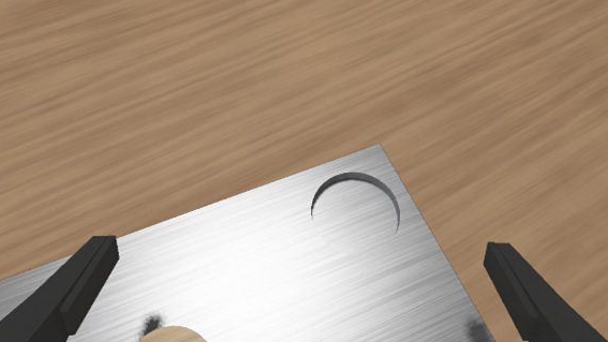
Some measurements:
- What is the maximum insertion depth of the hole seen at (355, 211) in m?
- 0.006 m
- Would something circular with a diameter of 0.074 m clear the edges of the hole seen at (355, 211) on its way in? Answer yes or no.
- No
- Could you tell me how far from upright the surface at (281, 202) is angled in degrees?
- 90 deg
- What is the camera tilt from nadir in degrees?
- 28 deg
